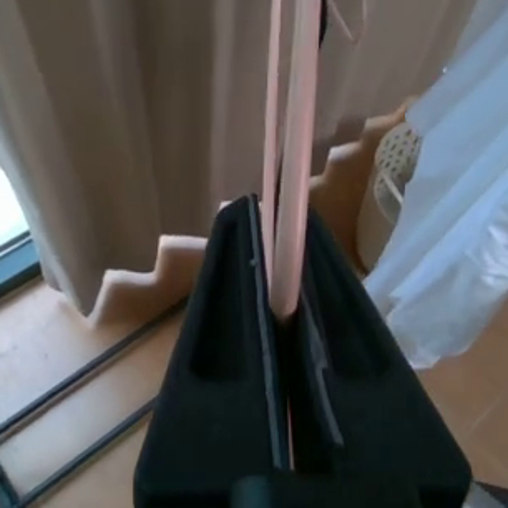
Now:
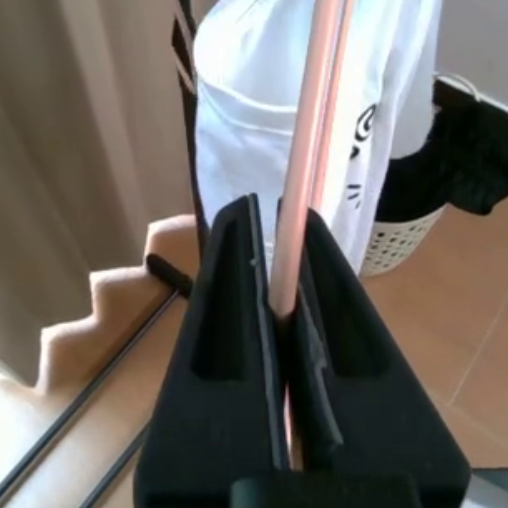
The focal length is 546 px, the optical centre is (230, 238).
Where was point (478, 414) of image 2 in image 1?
[495, 447]
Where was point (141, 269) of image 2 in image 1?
[204, 242]
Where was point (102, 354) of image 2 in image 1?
[154, 306]
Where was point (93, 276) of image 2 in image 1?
[163, 239]
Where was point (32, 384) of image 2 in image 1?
[86, 314]
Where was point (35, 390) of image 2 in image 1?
[87, 321]
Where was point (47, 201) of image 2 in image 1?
[147, 153]
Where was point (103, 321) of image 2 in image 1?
[161, 279]
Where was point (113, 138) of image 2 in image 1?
[220, 108]
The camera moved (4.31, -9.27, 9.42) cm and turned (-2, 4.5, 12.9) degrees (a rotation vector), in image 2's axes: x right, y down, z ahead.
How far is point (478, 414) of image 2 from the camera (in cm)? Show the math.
Match in image 1: (495, 447)
Lens distortion: small
Corrected for the turn = (495, 447) rotated by (2, -4.5, -12.9) degrees = (477, 362)
Parallax in y = 362 - 414 = -52 px
Pixels from centre = 362 - 238 = 124 px
Depth = (focal length × move down - pixels from centre × move ahead) / parallax = (546 × (-9.27) - 124 × 9.42) / (-52) = (-5061.42 - 1168.08) / (-52) = -6229.5 / (-52) = 119.8 cm
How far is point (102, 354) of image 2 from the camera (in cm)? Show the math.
Match in image 1: (154, 306)
Lens distortion: small
Corrected for the turn = (154, 306) rotated by (2, -4.5, -12.9) degrees = (126, 308)
Parallax in y = 308 - 354 = -46 px
Pixels from centre = 308 - 238 = 70 px
Depth = (focal length × move down - pixels from centre × move ahead) / parallax = (546 × (-9.27) - 70 × 9.42) / (-46) = (-5061.42 - 659.4) / (-46) = -5720.82 / (-46) = 124.4 cm
